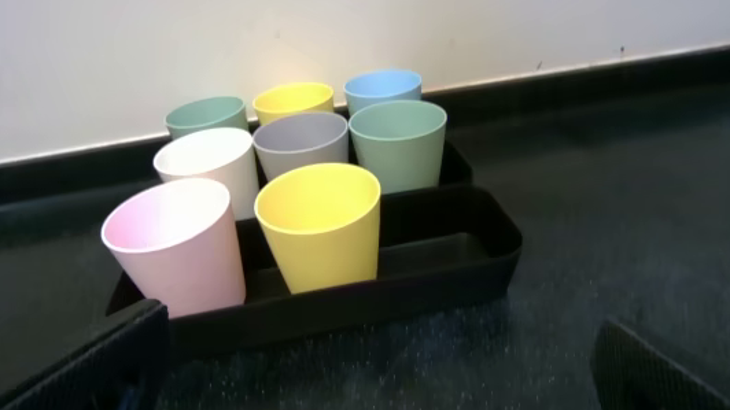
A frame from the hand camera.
Query: How far off is the white wall at 339,19 from whoever took this picture? Tell me briefly.
Result: About 47.9 cm.
Query: Measure the straight-line distance from point 58,99 to point 217,314. Tell me briefly.
Result: Roughly 37.3 cm.
Query: Find the distance between the tray at 479,266 and point 54,407. Answer in a sentence.
Result: The distance is about 25.2 cm.
Query: Of the two, the tray at 479,266 and point 58,99, which one is farther back? Answer in a sentence.
Result: The more distant is point 58,99.
Query: What distance is point 349,143 from the camera at? Tell me briefly.
Result: Somewhere near 40.5 cm.
